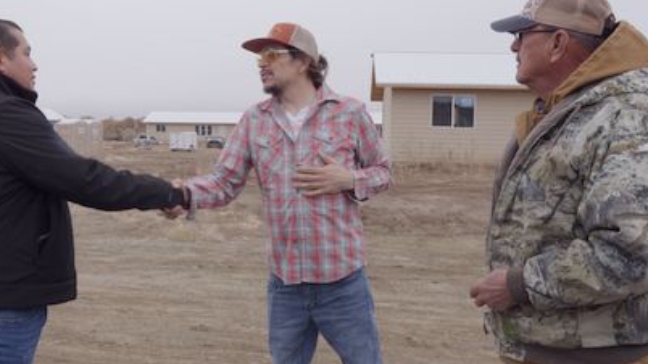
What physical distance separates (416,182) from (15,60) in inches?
637

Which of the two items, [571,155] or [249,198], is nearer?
[571,155]

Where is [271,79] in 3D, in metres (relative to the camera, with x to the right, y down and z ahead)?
(-0.25, -0.48, 3.48)

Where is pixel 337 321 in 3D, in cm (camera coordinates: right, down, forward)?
(6, 62, 337)

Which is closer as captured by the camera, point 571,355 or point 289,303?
point 571,355

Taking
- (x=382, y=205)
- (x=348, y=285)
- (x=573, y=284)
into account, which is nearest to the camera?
(x=573, y=284)

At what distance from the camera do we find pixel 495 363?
557cm

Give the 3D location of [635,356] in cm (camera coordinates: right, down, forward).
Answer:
(91, 51, 227)

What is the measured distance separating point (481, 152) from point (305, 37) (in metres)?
19.4

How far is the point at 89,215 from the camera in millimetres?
12932

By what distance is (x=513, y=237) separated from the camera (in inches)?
94.7

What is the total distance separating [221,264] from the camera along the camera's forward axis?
8.91 m

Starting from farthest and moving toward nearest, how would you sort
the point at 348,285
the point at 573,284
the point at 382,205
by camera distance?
the point at 382,205 → the point at 348,285 → the point at 573,284

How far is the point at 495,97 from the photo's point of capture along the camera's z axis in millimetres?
22157

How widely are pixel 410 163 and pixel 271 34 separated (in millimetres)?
18663

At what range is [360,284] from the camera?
342 cm

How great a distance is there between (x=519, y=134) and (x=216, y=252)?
7505mm

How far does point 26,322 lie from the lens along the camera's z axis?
2.82 metres

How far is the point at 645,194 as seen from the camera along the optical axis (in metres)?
2.07

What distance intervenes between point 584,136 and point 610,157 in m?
0.11

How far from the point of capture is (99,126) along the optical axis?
101 ft

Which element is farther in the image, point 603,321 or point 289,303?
point 289,303

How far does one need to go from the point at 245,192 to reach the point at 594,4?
14.0m
